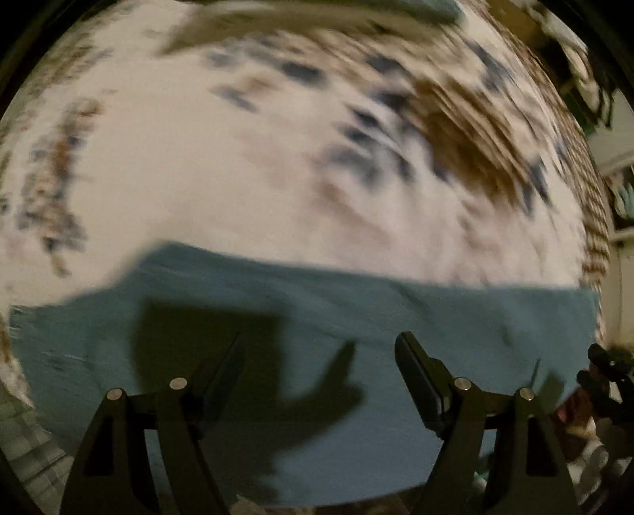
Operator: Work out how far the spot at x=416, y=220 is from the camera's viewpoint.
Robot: Estimated at 16.9 cm.
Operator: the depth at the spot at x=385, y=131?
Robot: Approximately 17.0 cm.
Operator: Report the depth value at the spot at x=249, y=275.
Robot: About 15.7 cm.
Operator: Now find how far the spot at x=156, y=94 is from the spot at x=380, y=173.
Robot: Around 24.3 cm.
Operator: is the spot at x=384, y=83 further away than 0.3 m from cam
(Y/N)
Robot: N
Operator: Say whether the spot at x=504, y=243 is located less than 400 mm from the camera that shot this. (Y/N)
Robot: Y
